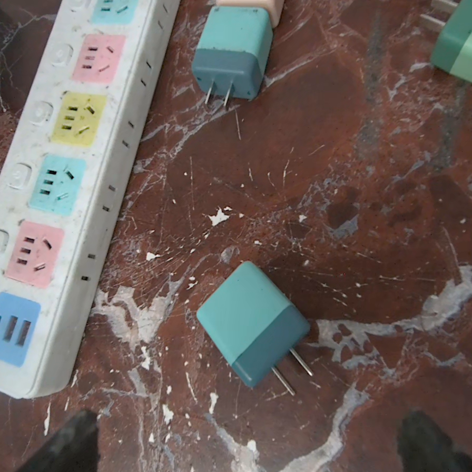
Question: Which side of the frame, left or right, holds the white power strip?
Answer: left

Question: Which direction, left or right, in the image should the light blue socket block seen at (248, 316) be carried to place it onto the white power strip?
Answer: left

